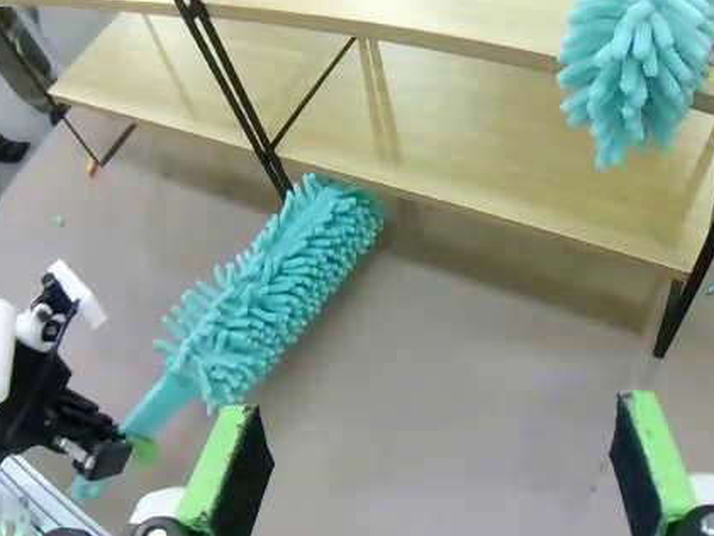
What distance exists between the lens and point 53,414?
0.411m

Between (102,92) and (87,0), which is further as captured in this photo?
(102,92)

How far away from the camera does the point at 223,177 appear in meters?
0.796

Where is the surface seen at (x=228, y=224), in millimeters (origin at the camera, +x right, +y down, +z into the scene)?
(-160, -52, 749)

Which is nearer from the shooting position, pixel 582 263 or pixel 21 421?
pixel 21 421

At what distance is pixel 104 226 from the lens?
0.804m

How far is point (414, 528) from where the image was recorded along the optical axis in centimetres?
51.5

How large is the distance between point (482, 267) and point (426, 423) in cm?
17.6

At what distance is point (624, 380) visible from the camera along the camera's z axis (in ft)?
1.749

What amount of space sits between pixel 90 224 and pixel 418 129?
0.508 metres

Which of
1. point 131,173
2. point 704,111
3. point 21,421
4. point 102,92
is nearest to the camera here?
point 704,111

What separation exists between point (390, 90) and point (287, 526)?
43.0 centimetres

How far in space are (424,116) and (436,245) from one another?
0.514ft

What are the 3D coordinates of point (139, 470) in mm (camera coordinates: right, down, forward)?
(-235, 215, 608)

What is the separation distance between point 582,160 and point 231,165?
47.7 cm

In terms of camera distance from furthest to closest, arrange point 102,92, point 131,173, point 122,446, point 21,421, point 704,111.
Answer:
point 131,173, point 102,92, point 122,446, point 21,421, point 704,111

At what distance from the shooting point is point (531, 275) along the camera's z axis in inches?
24.23

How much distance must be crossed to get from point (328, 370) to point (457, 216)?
0.221 m

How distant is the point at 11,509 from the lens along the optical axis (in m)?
0.635

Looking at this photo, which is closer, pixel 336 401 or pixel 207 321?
pixel 207 321

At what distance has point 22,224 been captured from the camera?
853mm

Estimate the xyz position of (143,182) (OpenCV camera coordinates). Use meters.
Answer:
(-0.303, -0.117, 0.831)

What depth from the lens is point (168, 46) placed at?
0.721 m
